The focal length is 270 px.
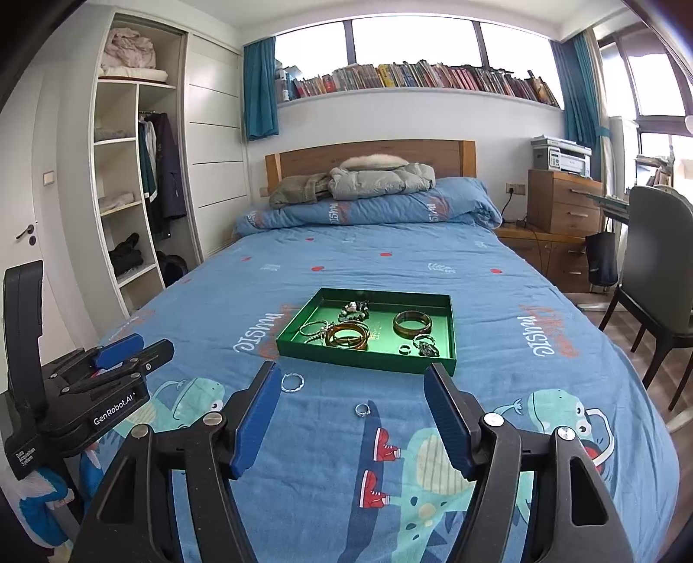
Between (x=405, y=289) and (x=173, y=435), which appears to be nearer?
(x=173, y=435)

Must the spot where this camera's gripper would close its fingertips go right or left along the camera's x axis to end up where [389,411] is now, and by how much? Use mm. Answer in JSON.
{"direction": "right", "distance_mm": 48}

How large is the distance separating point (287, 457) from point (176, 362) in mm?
336

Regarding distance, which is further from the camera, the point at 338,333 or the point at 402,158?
the point at 402,158

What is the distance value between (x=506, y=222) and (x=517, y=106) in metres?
0.962

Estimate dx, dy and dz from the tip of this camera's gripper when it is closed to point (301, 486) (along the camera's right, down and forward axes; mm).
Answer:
(-60, 182, 115)

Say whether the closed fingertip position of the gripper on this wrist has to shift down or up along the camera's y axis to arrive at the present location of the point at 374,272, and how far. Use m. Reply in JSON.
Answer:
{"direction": "up", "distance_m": 0.104}

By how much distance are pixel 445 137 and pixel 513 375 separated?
71.67 inches

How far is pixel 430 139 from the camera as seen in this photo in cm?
158.3

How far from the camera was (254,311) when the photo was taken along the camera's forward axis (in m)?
0.622

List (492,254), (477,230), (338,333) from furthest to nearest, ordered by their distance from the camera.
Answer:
(477,230)
(492,254)
(338,333)

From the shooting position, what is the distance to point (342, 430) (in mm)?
313

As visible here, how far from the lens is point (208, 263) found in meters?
1.080

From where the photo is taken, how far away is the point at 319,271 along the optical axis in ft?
2.727

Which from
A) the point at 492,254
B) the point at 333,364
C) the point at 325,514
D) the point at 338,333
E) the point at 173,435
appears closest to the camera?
the point at 173,435

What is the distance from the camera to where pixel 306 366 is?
431mm

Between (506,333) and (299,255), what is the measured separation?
0.785 meters

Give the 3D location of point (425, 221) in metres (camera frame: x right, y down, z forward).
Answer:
(0.398, -0.402, 1.385)

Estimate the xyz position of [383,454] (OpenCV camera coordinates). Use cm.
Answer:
(3.6, 19.0, 27.8)

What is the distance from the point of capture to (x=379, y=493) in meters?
0.232

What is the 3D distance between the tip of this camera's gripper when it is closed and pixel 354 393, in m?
0.262

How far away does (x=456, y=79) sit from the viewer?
1372mm

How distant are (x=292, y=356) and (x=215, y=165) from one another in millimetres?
1735

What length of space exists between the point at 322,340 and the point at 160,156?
1.572m

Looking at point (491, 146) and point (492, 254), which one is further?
point (491, 146)

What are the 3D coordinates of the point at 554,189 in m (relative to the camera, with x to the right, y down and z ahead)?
(1.295, -0.679, 1.254)

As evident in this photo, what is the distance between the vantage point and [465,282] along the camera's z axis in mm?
696
